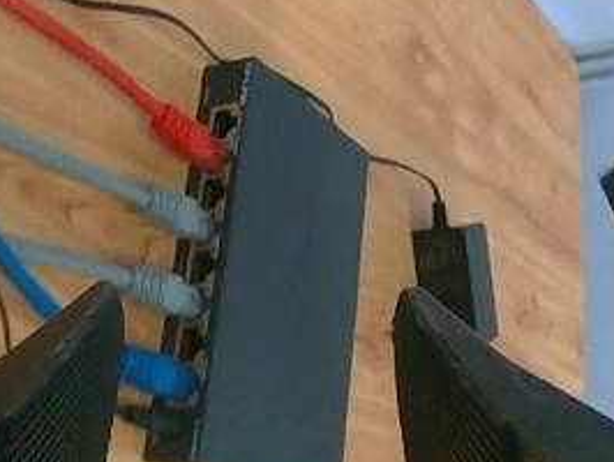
(1) Which is the more faraway one, the power adapter near <455, 273> or the surface at <271, 269>? Reply in plain English.
Solution: The power adapter near <455, 273> is further.
(2) Which is the more faraway one, the surface at <121, 410> or the surface at <402, 148>? Reply in plain English.
Solution: The surface at <402, 148> is further.
(3) Which is the more faraway one, the surface at <368, 243> or the surface at <227, 449>? Reply in plain English.
Solution: The surface at <368, 243> is further.
(4) How far into the scene is the surface at <236, 407>, counting from the camera? Reply in plain English.
Solution: Estimated at 32.5 centimeters.
(5) Say the depth of the surface at <139, 458>. Reply in plain English.
Solution: The camera is 31.6 centimeters from the surface at <139, 458>.
(6) Now find how far the power adapter near <455, 273> is from the surface at <121, 410>. Reply in plain English.
Solution: 26.3 centimeters
